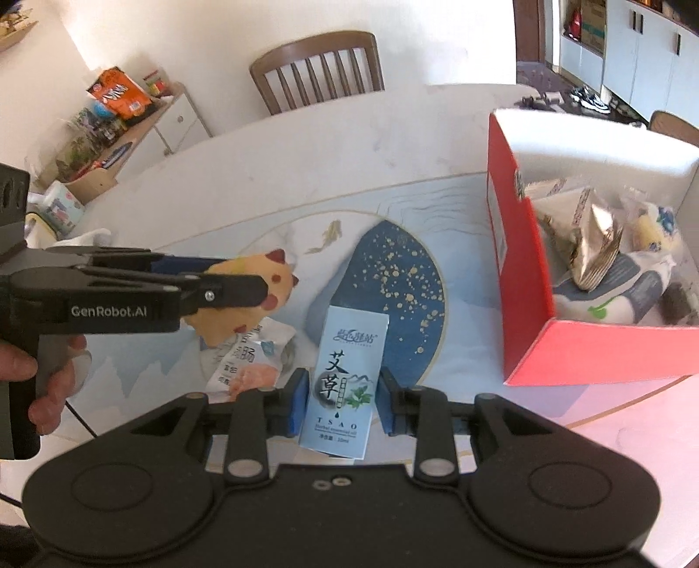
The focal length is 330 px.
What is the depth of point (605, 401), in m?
0.18
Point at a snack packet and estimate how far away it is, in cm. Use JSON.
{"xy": [610, 298], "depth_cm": 15.4}
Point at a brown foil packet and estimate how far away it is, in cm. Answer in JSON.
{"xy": [581, 223], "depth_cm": 18.3}
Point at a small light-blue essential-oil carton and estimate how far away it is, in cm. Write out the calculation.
Location: (350, 354)
Edge pixels: (331, 454), (358, 310)
Apparent size = √((358 − 331)² + (454 − 310)²) = 147 px
Actual size ≈ 6.0 cm
Depth = focal length × actual size ÷ apparent size = 330 × 6.0 ÷ 147 = 13.5 cm
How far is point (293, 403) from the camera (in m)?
0.10
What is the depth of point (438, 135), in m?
0.37
